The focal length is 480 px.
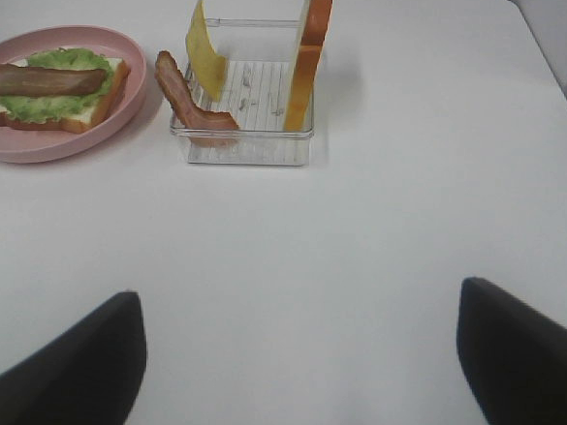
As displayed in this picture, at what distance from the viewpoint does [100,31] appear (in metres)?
0.570

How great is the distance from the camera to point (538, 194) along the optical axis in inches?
17.57

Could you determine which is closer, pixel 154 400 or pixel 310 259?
pixel 154 400

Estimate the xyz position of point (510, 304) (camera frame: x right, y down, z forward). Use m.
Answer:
(0.047, 0.019, 0.101)

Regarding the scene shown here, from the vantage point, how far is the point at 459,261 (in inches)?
15.92

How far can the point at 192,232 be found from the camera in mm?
428

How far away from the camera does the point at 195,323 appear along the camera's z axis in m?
0.376

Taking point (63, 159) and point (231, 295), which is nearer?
point (231, 295)

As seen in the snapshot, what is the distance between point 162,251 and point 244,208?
81 millimetres

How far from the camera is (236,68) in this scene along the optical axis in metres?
0.571

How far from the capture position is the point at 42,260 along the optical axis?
414 millimetres

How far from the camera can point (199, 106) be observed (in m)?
0.513

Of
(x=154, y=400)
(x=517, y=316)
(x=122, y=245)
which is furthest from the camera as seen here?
(x=122, y=245)

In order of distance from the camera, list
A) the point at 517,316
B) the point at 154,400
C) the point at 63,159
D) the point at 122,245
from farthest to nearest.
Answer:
the point at 63,159 → the point at 122,245 → the point at 154,400 → the point at 517,316

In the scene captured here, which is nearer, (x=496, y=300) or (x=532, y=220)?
(x=496, y=300)

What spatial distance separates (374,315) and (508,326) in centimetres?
28.8

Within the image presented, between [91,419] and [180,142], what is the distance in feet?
1.255

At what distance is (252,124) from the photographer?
20.15 inches

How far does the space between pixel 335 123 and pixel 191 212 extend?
0.181 metres

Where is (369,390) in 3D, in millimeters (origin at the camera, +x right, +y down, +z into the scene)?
(60, 124, 343)

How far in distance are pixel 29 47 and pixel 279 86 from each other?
296mm

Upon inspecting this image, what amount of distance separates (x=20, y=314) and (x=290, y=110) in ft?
0.937

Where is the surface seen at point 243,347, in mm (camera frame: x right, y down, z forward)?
(-29, 99, 364)
